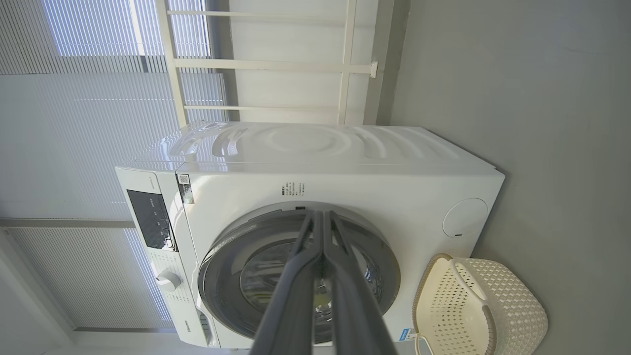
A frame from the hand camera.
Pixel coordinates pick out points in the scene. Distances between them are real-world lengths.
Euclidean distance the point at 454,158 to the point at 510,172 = 11.4 cm
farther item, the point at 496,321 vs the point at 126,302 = the point at 126,302
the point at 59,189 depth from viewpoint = 141.3 cm
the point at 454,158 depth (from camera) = 54.6 cm
